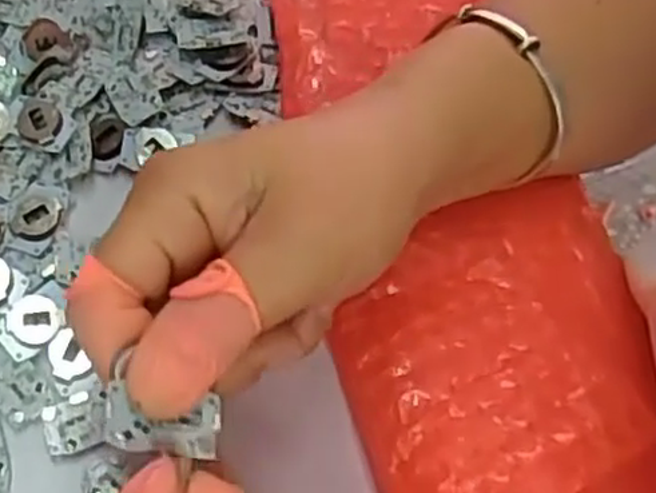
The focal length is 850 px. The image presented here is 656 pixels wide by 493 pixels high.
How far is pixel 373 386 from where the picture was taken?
28.0 centimetres

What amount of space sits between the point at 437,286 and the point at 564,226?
0.219ft

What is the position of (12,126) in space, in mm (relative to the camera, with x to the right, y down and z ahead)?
(-127, -48, 325)

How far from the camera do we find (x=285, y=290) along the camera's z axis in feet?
0.72

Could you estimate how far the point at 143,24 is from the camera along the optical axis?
0.35 meters

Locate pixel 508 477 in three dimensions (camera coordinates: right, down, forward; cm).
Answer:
(4.8, 6.4, 25.7)

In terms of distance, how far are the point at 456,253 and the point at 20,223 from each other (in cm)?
16.1

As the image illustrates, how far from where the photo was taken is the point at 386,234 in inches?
9.60

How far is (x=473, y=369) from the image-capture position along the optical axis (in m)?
0.28

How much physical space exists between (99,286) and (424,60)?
13.9 centimetres

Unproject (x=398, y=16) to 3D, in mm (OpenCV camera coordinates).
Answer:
(29, -100, 373)

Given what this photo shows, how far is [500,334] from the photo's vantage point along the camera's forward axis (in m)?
0.29

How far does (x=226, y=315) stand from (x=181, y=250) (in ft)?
0.08

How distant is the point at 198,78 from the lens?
1.137ft

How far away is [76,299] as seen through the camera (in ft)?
0.72

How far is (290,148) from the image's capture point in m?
0.24
